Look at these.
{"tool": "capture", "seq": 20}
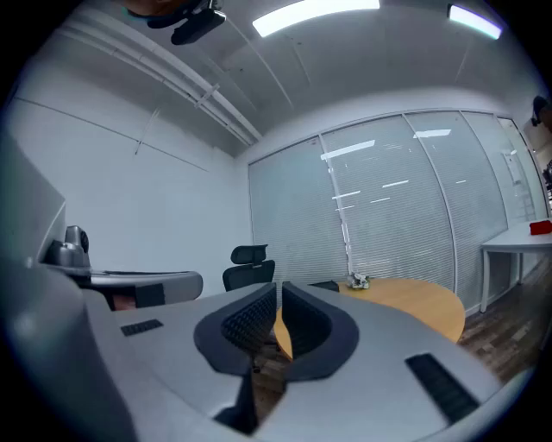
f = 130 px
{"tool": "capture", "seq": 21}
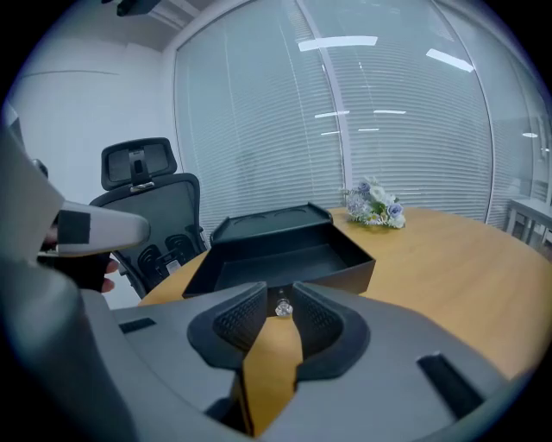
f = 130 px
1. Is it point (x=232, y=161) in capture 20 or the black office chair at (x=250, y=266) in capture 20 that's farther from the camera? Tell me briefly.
Point (x=232, y=161) in capture 20 is further.
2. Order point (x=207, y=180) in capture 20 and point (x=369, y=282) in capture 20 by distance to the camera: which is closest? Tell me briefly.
Point (x=369, y=282) in capture 20, it seems.
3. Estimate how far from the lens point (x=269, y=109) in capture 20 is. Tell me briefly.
It's roughly 179 centimetres from the lens.
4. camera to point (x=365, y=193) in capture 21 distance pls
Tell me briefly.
33 centimetres or so.
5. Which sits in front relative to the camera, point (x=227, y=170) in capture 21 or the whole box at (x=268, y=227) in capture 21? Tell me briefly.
Closer: the whole box at (x=268, y=227) in capture 21
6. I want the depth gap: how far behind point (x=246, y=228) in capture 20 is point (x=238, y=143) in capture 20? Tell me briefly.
My estimate is 33 centimetres.
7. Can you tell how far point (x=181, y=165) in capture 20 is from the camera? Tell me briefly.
Depth: 119 centimetres.
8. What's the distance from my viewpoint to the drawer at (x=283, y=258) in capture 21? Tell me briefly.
Roughly 25 centimetres from the viewpoint.
